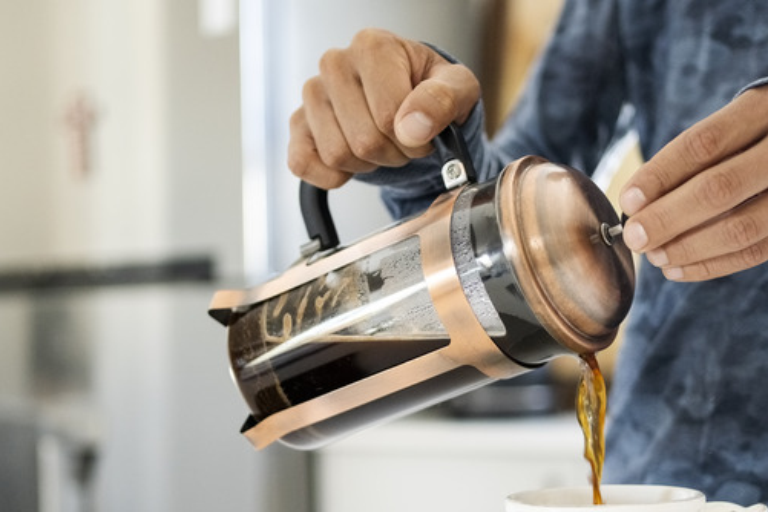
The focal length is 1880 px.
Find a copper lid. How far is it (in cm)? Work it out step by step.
Location: (564, 252)
Edge pixels: (526, 157), (604, 347)
Size in the image = sqrt((604 - 526)^2 + (347 - 157)^2) = 205 px
Physical size ≈ 10.0 cm
Distance from the camera = focal length * physical size / size in the image = 1880 * 10.0 / 205 = 91.7 cm
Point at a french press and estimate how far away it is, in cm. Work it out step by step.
Location: (428, 301)
Edge pixels: (235, 377), (615, 224)
Size in the image = sqrt((615 - 235)^2 + (377 - 224)^2) = 410 px
Physical size ≈ 20.7 cm
Distance from the camera = focal length * physical size / size in the image = 1880 * 20.7 / 410 = 94.9 cm
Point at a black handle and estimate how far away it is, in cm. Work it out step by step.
Location: (322, 203)
Edge pixels: (305, 223), (466, 144)
Size in the image = sqrt((466 - 305)^2 + (223 - 144)^2) = 179 px
Physical size ≈ 9.9 cm
Distance from the camera = focal length * physical size / size in the image = 1880 * 9.9 / 179 = 104.0 cm
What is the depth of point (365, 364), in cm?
97.5
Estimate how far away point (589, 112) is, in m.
1.34
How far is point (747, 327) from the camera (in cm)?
119.0
